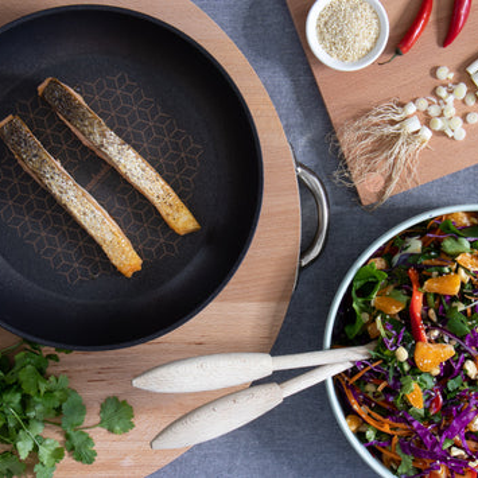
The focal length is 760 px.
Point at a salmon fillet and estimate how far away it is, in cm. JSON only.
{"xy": [69, 194], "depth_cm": 64.5}
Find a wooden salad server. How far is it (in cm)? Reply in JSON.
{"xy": [234, 368], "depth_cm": 56.2}
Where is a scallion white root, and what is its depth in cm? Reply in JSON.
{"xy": [381, 150], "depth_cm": 71.4}
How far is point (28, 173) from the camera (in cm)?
65.5
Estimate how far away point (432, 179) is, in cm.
71.3
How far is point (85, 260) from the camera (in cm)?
66.7
